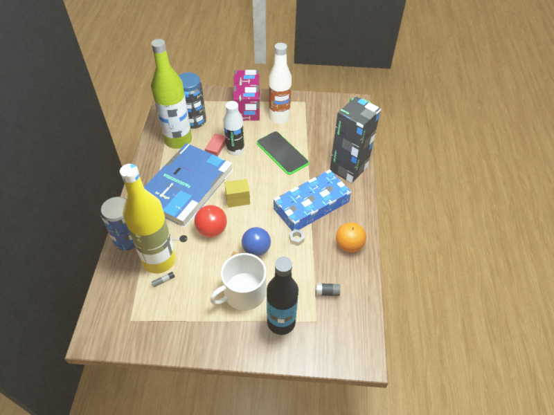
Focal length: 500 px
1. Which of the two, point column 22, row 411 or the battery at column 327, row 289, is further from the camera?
point column 22, row 411
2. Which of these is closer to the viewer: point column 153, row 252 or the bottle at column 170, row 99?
point column 153, row 252
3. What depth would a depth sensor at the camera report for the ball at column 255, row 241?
approx. 107.9 centimeters
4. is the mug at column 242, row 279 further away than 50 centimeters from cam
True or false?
true
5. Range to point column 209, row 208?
approx. 112.4 centimeters
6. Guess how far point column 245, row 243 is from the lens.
approx. 108.8 centimeters
